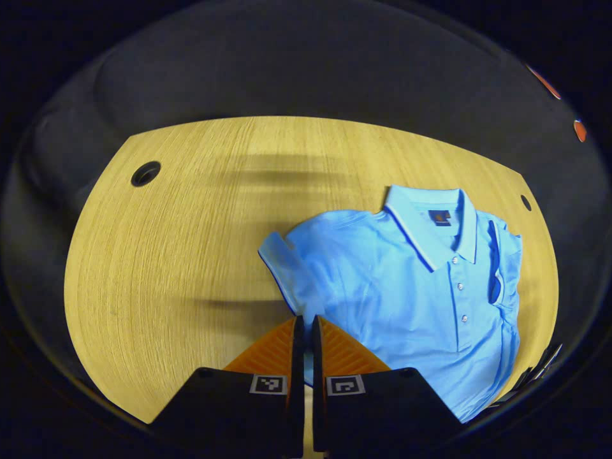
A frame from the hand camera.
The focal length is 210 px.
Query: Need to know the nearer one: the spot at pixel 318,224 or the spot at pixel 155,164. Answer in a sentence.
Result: The spot at pixel 318,224 sits closer.
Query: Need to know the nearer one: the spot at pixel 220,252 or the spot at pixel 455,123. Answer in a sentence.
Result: The spot at pixel 220,252 sits closer.
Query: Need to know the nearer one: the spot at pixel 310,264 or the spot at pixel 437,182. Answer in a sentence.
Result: The spot at pixel 310,264 sits closer.
